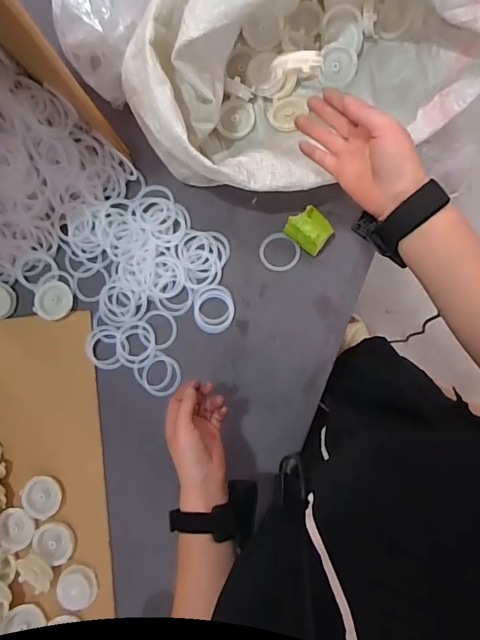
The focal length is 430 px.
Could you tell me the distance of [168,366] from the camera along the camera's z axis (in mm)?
644

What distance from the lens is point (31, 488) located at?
63.2 cm

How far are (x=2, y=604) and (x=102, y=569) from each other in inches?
5.42

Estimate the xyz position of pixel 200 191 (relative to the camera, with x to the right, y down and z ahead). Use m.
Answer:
(-0.060, -0.197, 0.658)

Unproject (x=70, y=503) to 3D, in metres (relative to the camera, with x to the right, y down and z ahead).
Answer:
(-0.249, 0.270, 0.634)

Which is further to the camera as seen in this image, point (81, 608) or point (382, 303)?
point (382, 303)

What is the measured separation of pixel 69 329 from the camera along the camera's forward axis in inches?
25.97

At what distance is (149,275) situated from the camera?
2.083 ft

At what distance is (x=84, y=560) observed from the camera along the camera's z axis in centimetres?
62.7

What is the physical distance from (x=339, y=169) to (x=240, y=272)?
9.76 inches

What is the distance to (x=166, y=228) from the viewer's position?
0.65 meters

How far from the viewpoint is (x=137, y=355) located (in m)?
0.65

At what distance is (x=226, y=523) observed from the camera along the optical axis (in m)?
0.46

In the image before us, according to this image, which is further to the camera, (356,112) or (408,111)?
(408,111)

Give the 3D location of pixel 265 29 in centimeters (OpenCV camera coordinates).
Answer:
(3.7, -42.1, 62.4)

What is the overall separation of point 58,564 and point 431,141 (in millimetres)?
1344

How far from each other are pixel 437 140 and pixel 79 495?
1.28 m

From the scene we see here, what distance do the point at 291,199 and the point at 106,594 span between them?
638 mm

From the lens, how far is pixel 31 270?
66.9cm

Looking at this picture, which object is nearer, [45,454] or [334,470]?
[334,470]

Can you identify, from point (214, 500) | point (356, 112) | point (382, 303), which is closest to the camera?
point (356, 112)

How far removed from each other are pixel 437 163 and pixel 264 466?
108.2cm

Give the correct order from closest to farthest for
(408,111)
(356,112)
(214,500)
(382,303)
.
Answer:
(356,112) → (214,500) → (408,111) → (382,303)
